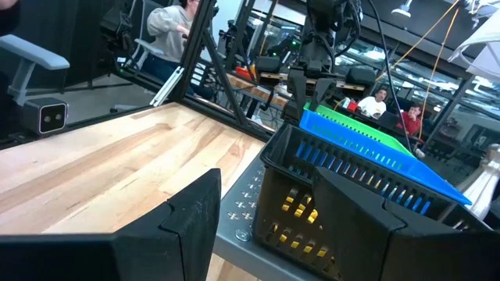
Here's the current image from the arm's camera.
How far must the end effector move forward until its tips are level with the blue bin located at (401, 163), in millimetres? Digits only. 176
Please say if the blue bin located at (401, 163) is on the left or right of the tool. right
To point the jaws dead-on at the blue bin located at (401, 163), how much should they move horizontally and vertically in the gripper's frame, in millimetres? right 172 / down 76
